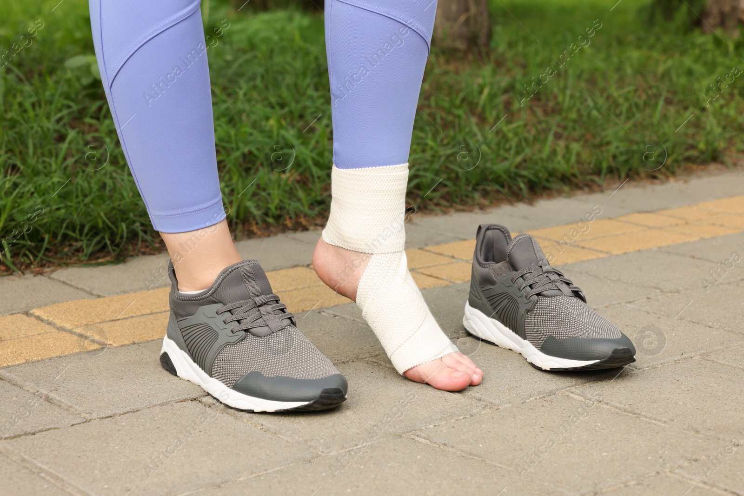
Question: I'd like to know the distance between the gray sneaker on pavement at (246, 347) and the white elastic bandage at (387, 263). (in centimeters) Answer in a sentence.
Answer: The distance of the gray sneaker on pavement at (246, 347) from the white elastic bandage at (387, 263) is about 19.3 cm.

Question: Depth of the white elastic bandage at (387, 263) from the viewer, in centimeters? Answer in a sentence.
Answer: Seen from the camera, the white elastic bandage at (387, 263) lies at a depth of 132.3 cm.

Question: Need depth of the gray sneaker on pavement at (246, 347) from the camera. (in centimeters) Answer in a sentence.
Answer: The camera is separated from the gray sneaker on pavement at (246, 347) by 124.4 cm.

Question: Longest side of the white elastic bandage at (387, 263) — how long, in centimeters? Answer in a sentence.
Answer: Taking its longest dimension, the white elastic bandage at (387, 263) measures about 23.4 cm.

